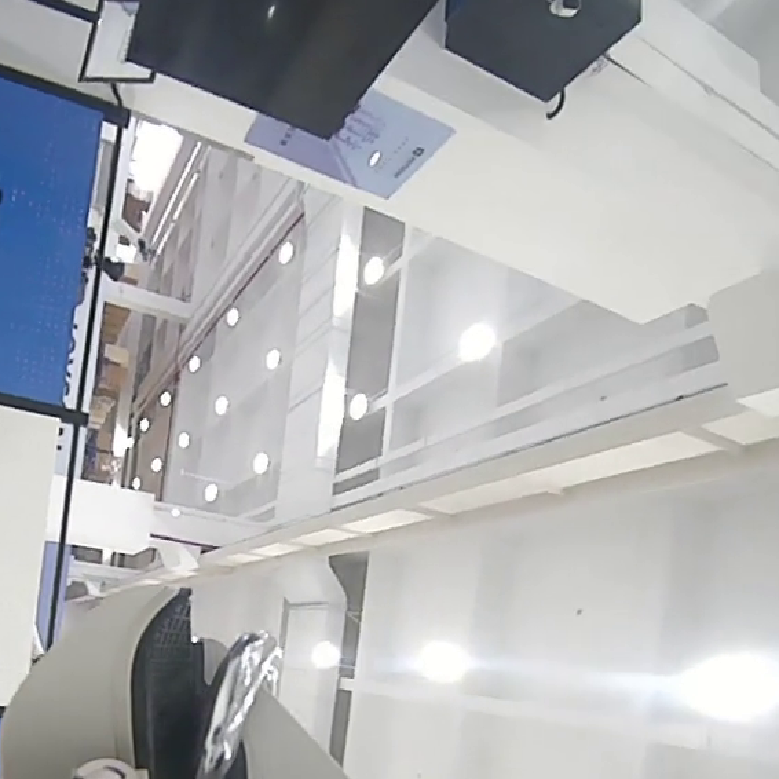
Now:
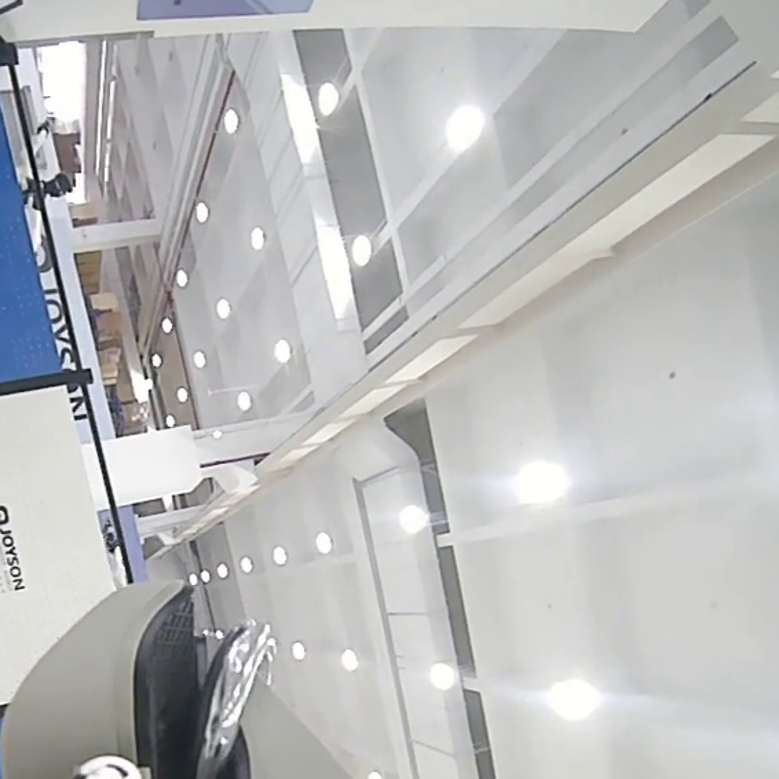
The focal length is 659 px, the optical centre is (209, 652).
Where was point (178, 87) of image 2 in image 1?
[250, 204]
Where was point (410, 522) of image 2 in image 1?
[322, 657]
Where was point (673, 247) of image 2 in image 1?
[612, 506]
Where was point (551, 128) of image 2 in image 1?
[545, 372]
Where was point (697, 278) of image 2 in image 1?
[623, 539]
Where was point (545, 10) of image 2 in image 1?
[575, 278]
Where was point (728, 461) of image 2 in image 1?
[604, 701]
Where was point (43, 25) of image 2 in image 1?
[159, 107]
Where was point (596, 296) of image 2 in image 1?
[538, 523]
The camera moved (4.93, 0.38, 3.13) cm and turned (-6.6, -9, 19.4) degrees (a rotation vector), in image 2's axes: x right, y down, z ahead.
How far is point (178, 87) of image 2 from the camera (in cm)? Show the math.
Match in image 1: (250, 204)
Lens distortion: too large to triangulate
Depth ≈ 960.3 cm
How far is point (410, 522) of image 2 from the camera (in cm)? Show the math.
Match in image 1: (322, 657)
Lens distortion: small
With the camera's turn undone = (322, 657) rotated by (6.6, 9, -19.4) degrees = (414, 523)
Disparity in x = 414 - 410 = 4 px, too small to triangulate
Depth ≈ 976.7 cm
